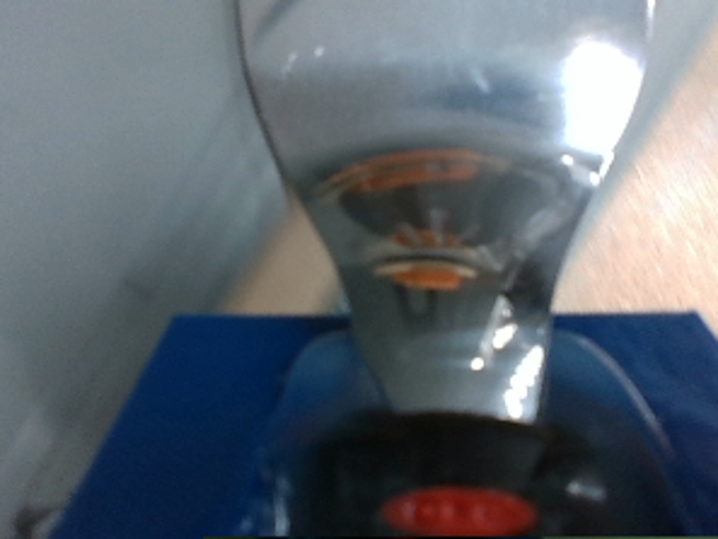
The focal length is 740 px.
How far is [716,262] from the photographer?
0.304 m

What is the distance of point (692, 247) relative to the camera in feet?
1.002

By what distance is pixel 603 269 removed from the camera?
12.23 inches

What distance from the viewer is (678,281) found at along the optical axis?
30.7 centimetres

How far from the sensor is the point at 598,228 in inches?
12.21

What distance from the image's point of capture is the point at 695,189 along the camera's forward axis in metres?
0.305

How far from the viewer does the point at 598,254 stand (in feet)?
1.019

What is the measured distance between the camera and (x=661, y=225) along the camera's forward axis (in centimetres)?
30.7
